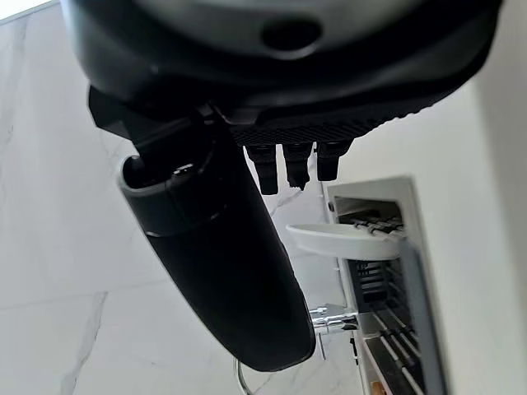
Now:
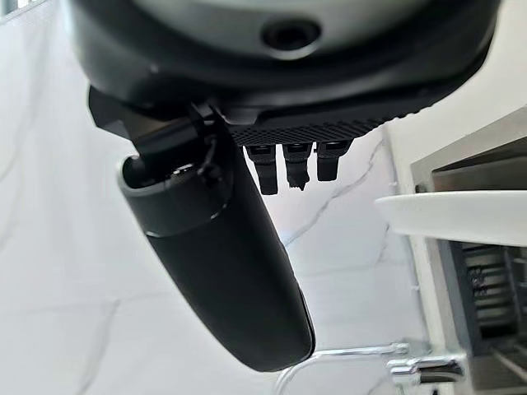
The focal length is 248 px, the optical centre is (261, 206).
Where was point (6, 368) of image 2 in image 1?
[5, 355]
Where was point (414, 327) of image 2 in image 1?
[335, 297]
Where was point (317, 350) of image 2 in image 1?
hidden
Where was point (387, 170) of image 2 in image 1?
[317, 184]
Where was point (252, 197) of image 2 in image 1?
on the gripper
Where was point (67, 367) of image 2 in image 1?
[63, 349]
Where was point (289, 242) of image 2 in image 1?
hidden
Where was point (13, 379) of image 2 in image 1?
[13, 364]
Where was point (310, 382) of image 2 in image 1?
hidden
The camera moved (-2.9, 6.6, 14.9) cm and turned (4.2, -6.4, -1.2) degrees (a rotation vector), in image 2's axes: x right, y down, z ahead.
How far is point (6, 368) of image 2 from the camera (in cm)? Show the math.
Same point in image 1: (5, 355)
Lens distortion: too large to triangulate
Depth ≈ 65.2 cm
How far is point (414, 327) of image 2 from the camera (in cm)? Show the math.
Same point in image 1: (335, 297)
Lens distortion: small
With the camera's turn undone = (335, 297) rotated by (-4.2, 6.4, 1.2) degrees = (367, 325)
Disparity in x = 367 - 414 = -47 px
Pixels from centre = 367 - 261 = 106 px
Depth = (focal length * move right - pixels from centre * move ahead) / disparity = (248 * (-2.9) - 106 * 14.9) / (-47) = (-719.2 - 1579.4) / (-47) = -2298.6 / (-47) = 48.9 cm
